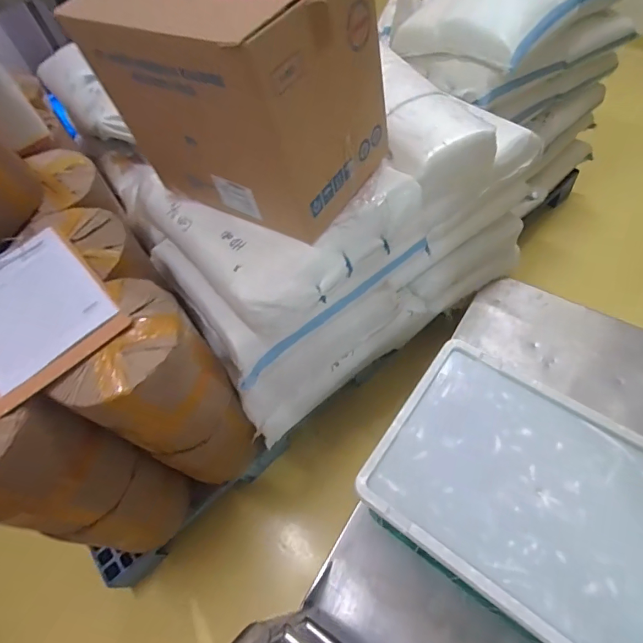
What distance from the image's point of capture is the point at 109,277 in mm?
841

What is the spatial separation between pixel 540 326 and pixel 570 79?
820 millimetres

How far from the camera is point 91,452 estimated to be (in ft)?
2.819

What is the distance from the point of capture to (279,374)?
0.974 meters

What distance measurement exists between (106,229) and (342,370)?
0.664 metres

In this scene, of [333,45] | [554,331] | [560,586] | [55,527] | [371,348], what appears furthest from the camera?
[554,331]

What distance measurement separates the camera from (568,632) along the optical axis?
72.4 centimetres

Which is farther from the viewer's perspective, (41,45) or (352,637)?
(41,45)

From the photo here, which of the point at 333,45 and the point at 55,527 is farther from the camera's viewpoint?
the point at 55,527

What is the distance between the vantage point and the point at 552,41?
3.854ft

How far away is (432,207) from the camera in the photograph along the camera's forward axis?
39.12 inches

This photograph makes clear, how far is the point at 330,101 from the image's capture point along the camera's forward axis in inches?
26.72

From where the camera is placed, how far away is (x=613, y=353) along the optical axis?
1245 mm

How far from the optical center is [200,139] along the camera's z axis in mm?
759

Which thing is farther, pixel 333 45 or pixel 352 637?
pixel 352 637

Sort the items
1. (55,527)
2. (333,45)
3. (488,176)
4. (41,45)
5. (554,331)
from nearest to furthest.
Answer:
1. (333,45)
2. (55,527)
3. (488,176)
4. (554,331)
5. (41,45)

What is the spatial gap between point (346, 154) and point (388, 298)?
0.428 m

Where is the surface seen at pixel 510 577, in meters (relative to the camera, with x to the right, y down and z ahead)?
(0.341, 0.459, 0.769)

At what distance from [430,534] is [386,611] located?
1.218 ft

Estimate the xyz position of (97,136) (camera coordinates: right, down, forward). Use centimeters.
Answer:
(-66.3, -55.1, 126.4)

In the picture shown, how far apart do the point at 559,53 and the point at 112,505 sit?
1736 mm

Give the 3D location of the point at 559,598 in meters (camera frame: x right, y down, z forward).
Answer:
(0.419, 0.483, 0.746)

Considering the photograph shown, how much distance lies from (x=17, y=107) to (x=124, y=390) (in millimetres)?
854
